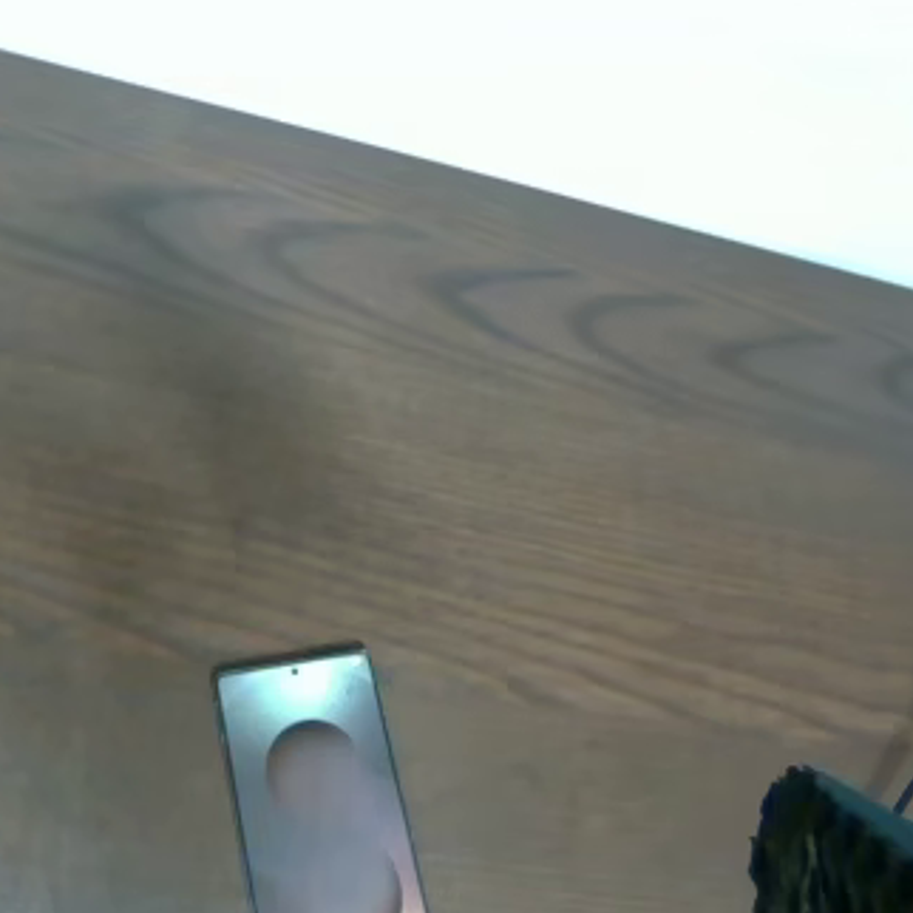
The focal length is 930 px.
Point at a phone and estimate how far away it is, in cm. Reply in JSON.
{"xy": [310, 766], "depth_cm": 42.7}
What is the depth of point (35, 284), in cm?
49.2
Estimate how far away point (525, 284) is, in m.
0.585
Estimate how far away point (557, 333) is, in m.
0.575
